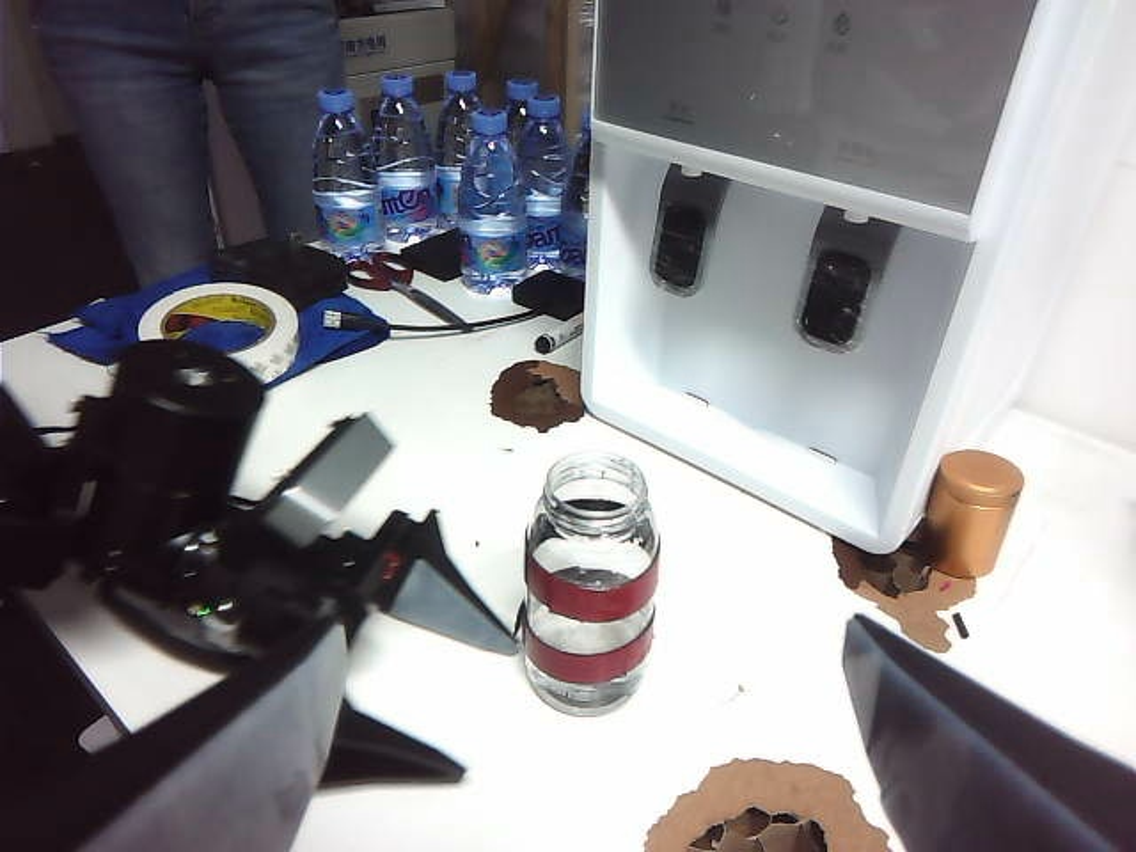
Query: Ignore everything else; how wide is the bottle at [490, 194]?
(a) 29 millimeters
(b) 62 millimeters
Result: b
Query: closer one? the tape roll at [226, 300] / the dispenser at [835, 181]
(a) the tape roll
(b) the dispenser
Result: b
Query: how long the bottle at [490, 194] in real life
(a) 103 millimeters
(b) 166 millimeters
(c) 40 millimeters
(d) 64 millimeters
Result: b
